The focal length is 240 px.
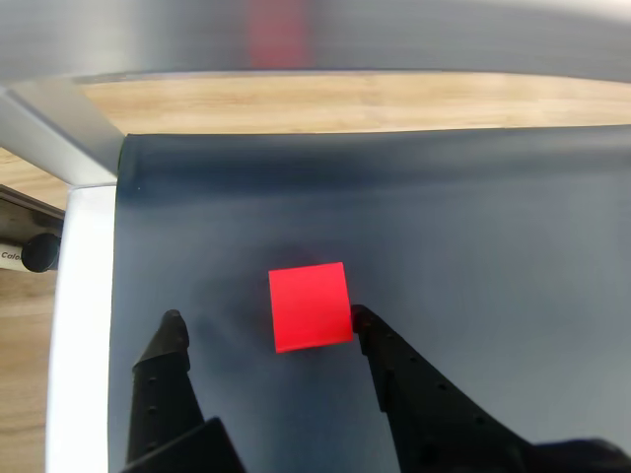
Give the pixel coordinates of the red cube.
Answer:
[309,306]

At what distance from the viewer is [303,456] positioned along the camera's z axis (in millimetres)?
129
